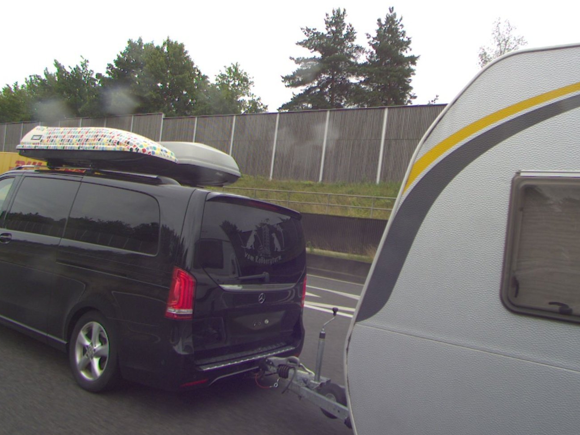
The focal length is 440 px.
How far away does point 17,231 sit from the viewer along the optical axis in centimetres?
472

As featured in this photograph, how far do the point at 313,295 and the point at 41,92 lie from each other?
57076 mm

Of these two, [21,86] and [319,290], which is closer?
[319,290]

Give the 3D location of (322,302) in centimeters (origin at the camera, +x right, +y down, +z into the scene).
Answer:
(22, 54, 288)

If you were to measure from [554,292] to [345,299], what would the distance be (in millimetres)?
1488

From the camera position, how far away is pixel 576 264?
1.66m

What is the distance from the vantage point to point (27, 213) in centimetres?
485

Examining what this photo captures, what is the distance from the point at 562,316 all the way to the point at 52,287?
13.1 feet

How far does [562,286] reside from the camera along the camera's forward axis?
169cm

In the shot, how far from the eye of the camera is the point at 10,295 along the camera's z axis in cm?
451

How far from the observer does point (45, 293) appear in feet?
13.8

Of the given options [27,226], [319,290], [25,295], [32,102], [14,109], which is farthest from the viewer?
[14,109]

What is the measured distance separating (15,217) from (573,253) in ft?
16.1

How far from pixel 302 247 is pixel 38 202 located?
343 cm

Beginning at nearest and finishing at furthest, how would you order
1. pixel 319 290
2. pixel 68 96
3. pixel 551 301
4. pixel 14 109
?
pixel 551 301 < pixel 319 290 < pixel 68 96 < pixel 14 109

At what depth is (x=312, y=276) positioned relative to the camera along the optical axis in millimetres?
2784

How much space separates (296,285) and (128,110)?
140 ft

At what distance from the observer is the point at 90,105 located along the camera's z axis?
1615 inches

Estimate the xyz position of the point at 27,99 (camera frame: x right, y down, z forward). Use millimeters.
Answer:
(-28842, -12431, 51831)

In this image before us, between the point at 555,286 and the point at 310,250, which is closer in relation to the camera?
the point at 555,286

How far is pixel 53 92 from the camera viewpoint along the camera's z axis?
153 ft

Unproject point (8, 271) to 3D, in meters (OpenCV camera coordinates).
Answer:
(-2.80, 0.53, 4.62)

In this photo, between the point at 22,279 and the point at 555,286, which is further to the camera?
the point at 22,279
